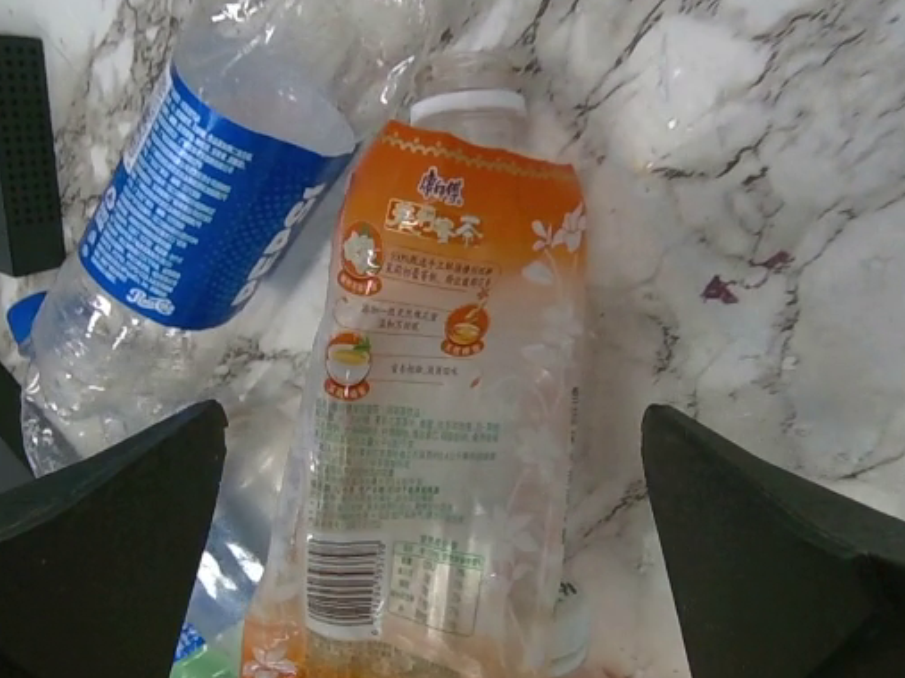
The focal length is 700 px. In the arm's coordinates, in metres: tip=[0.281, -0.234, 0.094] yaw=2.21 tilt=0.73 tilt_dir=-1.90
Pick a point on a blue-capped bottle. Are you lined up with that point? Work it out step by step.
Blue-capped bottle: at (322, 2)
Where the gripper would land if it went straight down: (480, 385)
Offset right in the picture ≈ -0.082 m
Offset up in the picture ≈ 0.099 m
Picture right, in the arm's axes = (cos(yaw), sin(yaw)) = (cos(2.21), sin(2.21)) = (-0.597, 0.803)
Picture up, in the arm's axes = (-sin(yaw), cos(yaw)) = (-0.803, -0.597)
Move = offset right * picture right + offset up * picture up = -0.082 * (-0.597, 0.803) + 0.099 * (-0.803, -0.597) = (-0.031, -0.125) m
New position = tip + move = (0.281, -0.234) + (-0.031, -0.125) = (0.250, -0.359) m
Length of the move = sqrt((-0.031)^2 + (-0.125)^2) = 0.129 m
Lined up (within 0.02 m)? 0.129 >= 0.02, so no
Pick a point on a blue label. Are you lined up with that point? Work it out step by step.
Blue label: at (202, 207)
Where the gripper would land if it went straight down: (480, 385)
Offset right in the picture ≈ -0.089 m
Offset up in the picture ≈ 0.038 m
Picture right, in the arm's axes = (cos(yaw), sin(yaw)) = (cos(2.21), sin(2.21)) = (-0.597, 0.803)
Picture up, in the arm's axes = (-sin(yaw), cos(yaw)) = (-0.803, -0.597)
Move = offset right * picture right + offset up * picture up = -0.089 * (-0.597, 0.803) + 0.038 * (-0.803, -0.597) = (0.023, -0.094) m
New position = tip + move = (0.281, -0.234) + (0.023, -0.094) = (0.304, -0.328) m
Length of the move = sqrt(0.023^2 + (-0.094)^2) = 0.097 m
Lined up (within 0.02 m)? 0.097 >= 0.02, so no
